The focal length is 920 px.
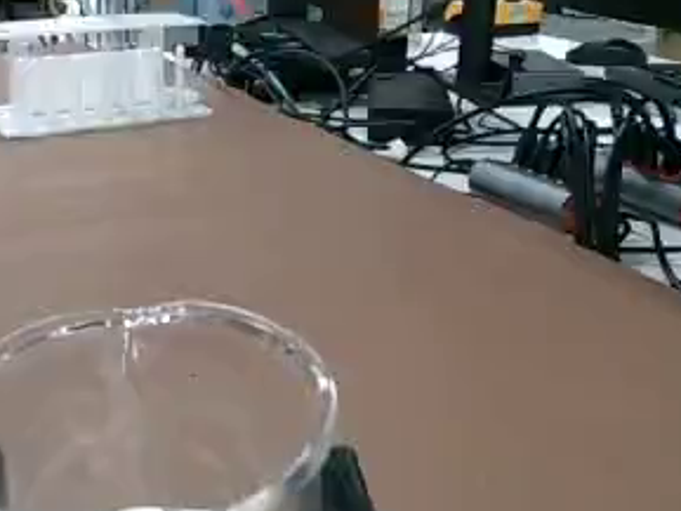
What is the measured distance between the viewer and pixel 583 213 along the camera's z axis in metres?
0.651

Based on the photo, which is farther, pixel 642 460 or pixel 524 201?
pixel 524 201

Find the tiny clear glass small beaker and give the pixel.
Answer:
(137,498)

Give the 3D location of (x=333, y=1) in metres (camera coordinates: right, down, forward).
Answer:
(-0.009, -0.333, 1.178)

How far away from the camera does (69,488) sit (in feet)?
0.511

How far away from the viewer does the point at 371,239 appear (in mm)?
626

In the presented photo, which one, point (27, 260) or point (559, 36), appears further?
point (559, 36)

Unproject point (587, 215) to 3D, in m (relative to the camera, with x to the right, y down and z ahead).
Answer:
(0.165, -0.029, 0.648)

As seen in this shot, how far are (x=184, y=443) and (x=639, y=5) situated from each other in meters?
0.941

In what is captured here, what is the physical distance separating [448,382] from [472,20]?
735 mm

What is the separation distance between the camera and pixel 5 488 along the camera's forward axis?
0.468 ft

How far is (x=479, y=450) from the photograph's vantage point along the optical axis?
40.5 centimetres

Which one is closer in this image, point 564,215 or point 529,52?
point 564,215

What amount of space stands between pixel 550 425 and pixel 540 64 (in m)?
0.764

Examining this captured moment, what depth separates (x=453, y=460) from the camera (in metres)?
0.396

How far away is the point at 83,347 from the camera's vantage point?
0.154 metres

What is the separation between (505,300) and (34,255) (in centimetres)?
29.1

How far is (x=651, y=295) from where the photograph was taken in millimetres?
565
